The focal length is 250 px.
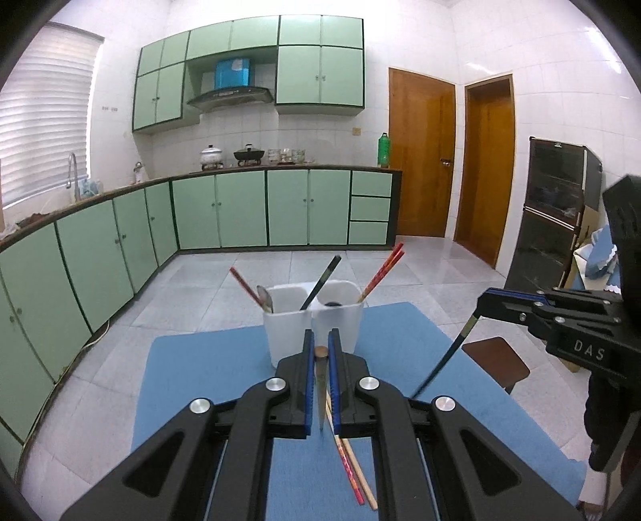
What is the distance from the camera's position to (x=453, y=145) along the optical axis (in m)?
2.363

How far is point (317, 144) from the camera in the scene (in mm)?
2324

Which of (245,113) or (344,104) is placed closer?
(344,104)

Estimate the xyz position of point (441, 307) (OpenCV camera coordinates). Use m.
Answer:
(0.783, 0.231, 1.445)

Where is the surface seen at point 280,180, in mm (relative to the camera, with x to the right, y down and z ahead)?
(-344, -777, 1977)

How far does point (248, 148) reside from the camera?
1993mm

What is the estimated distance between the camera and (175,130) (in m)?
2.072

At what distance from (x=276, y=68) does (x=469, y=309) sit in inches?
97.43

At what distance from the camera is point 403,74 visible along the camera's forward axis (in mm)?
1969

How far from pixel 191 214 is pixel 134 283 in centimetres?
90.2

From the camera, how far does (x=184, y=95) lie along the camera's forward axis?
64.26 inches

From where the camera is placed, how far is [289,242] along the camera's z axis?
2235 millimetres

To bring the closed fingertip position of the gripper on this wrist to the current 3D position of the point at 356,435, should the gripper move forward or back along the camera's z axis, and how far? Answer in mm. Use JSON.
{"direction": "back", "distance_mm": 66}

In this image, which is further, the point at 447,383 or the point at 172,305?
the point at 172,305

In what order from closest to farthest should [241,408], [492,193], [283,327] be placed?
1. [241,408]
2. [283,327]
3. [492,193]

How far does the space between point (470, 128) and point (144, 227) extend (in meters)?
3.438

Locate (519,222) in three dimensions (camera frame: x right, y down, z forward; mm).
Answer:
(1767, -440, 1619)

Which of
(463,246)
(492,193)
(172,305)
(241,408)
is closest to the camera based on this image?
(241,408)

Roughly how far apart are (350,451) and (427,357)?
23.4 cm

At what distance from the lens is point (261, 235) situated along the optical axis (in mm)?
2188

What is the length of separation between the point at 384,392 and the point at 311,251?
7.297 feet

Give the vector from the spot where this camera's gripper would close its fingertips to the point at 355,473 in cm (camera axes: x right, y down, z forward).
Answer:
(4.2, 20.5, 8.9)

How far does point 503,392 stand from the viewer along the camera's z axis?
0.302 m

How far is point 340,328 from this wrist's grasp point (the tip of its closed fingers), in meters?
0.231

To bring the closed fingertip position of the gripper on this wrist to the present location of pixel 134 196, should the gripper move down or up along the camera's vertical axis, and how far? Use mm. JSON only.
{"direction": "up", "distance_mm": 582}

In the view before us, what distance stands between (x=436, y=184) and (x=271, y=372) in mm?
2909
